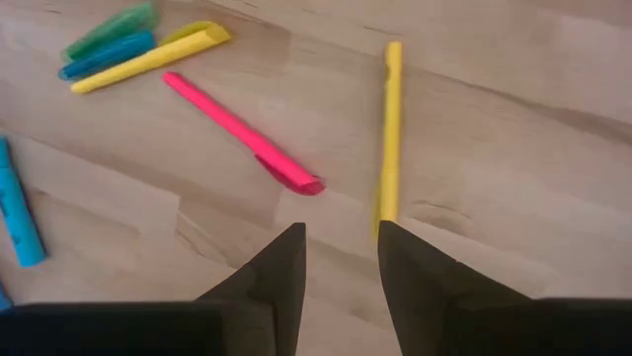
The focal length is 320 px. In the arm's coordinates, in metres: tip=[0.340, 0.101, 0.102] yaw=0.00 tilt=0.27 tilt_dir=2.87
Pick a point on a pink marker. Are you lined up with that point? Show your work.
Pink marker: at (243, 133)
Spot straight below the gripper: (372, 161)
Gap right in the picture ≈ -0.089 m
Gap up in the picture ≈ 0.016 m
Picture right, in the arm's axes = (cos(yaw), sin(yaw)) = (cos(0.00), sin(0.00)) = (1.000, 0.000)
Picture up, in the arm's axes = (-sin(yaw), cos(yaw)) = (0.000, 1.000)
Move = gap right × picture right + gap up × picture up = -0.089 × (1.000, 0.000) + 0.016 × (0.000, 1.000) = (-0.089, 0.016) m
Goal = tip + move = (0.340, 0.101) + (-0.089, 0.016) = (0.251, 0.117) m
Distance to move = √((-0.089)² + 0.016²) = 0.090 m
Lined up (within 0.02 m)? 0.090 ≥ 0.02, so no
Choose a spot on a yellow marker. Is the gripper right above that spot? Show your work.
Yellow marker: at (391, 129)
Spot straight below the gripper: (372, 161)
Gap right in the picture ≈ 0.011 m
Gap up in the picture ≈ 0.023 m
Picture right, in the arm's axes = (cos(yaw), sin(yaw)) = (cos(0.00), sin(0.00)) = (1.000, 0.000)
Picture up, in the arm's axes = (-sin(yaw), cos(yaw)) = (0.000, 1.000)
Move = gap right × picture right + gap up × picture up = 0.011 × (1.000, 0.000) + 0.023 × (0.000, 1.000) = (0.011, 0.023) m
Goal = tip + move = (0.340, 0.101) + (0.011, 0.023) = (0.351, 0.124) m
Distance to move = √(0.011² + 0.023²) = 0.025 m
Lined up (within 0.02 m)? 0.025 ≥ 0.02, so no
